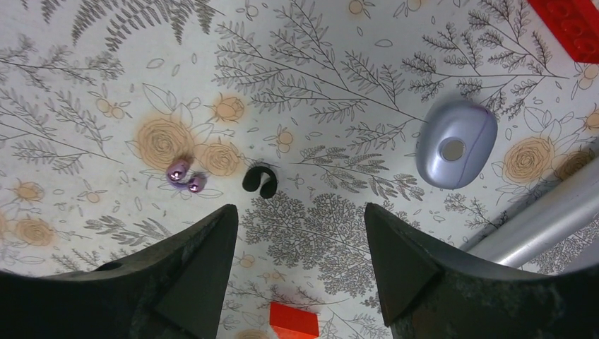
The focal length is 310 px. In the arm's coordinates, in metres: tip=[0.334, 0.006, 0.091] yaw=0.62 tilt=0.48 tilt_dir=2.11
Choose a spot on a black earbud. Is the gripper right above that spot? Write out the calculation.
Black earbud: pixel (252, 179)
Spot straight below the gripper: (297, 152)
Gap right in the picture ≈ -0.034 m
Gap up in the picture ≈ -0.018 m
Picture right, in the arm's axes = (cos(yaw), sin(yaw)) = (cos(0.62), sin(0.62)) = (0.814, 0.581)
Picture up, in the arm's axes = (-sin(yaw), cos(yaw)) = (-0.581, 0.814)
Move = gap right × picture right + gap up × picture up = -0.034 × (0.814, 0.581) + (-0.018) × (-0.581, 0.814) = (-0.017, -0.034) m
New position = tip + move = (0.334, 0.006) + (-0.017, -0.034) = (0.317, -0.028) m
Length of the move = √((-0.017)² + (-0.034)²) = 0.038 m
Lined up (within 0.02 m)? 0.038 ≥ 0.02, so no
